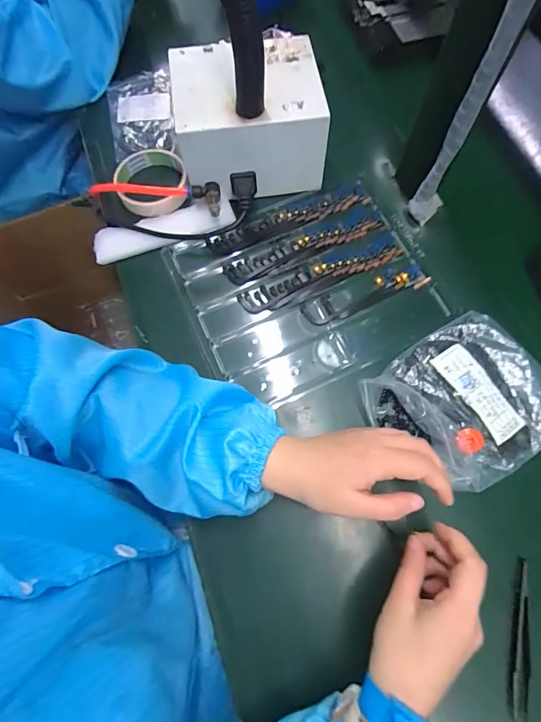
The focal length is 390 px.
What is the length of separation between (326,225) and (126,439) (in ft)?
1.051

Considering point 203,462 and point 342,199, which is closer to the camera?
point 203,462

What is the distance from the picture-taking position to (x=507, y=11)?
0.256m

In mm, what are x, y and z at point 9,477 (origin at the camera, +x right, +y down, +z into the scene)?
(-163, 73, 256)

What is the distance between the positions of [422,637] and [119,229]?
1.558ft

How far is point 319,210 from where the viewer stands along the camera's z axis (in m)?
0.464

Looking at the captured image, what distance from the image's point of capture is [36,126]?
0.607 meters

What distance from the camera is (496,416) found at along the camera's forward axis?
36.8cm

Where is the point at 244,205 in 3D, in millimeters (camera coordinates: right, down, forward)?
(-28, -175, 429)

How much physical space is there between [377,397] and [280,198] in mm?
271

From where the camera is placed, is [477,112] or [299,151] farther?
[299,151]

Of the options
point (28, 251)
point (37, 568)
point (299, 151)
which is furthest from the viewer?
point (28, 251)

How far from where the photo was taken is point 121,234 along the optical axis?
0.451m

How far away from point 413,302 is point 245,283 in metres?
0.187

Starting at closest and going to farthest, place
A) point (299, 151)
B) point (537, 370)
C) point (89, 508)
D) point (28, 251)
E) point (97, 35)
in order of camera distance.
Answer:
1. point (89, 508)
2. point (537, 370)
3. point (299, 151)
4. point (97, 35)
5. point (28, 251)

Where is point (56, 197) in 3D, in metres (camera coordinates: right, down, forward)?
(-0.380, -0.292, 0.694)

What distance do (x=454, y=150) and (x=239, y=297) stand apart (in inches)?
10.35

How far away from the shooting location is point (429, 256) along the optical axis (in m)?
0.449

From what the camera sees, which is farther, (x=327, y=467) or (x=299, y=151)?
(x=299, y=151)

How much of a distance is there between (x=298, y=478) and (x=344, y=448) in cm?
4.2

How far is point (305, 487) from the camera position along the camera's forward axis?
30.1 cm

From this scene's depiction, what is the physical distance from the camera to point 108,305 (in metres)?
1.001

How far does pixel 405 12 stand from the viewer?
22.47 inches
